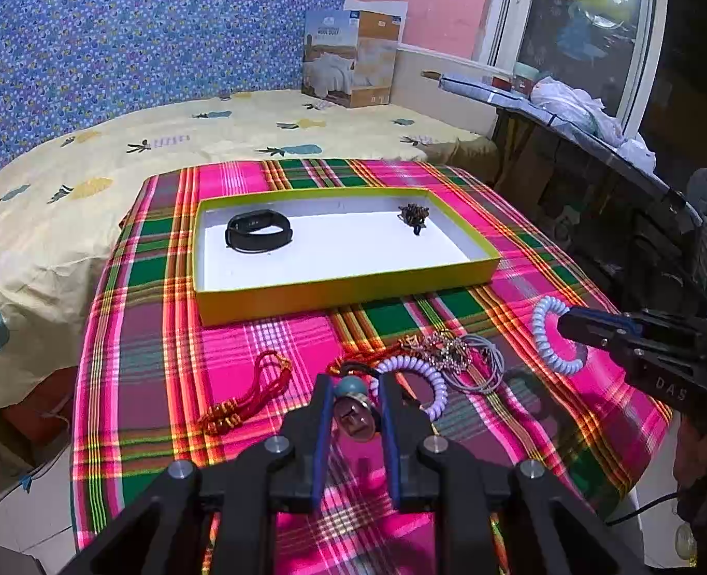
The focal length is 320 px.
Euclidean the cardboard box at (354, 58)–the dark brooch at (413, 215) = 126.7 cm.
deeper object, the dark brooch at (413, 215) vs the yellow-green tray at (343, 292) = The dark brooch.
the pineapple-print sheet at (126, 152) ↔ the yellow-green tray at (343, 292) distance = 86.4 cm.
line length the spot at (593, 223) to the spot at (455, 238) = 76.3 cm.
the spot at (453, 321) / the teal bead at (350, 387) distance = 17.6 cm.
deeper of the cardboard box at (354, 58) and the teal bead at (350, 387) = The cardboard box.
the spot at (189, 306) depth (from camera) = 22.8 cm.
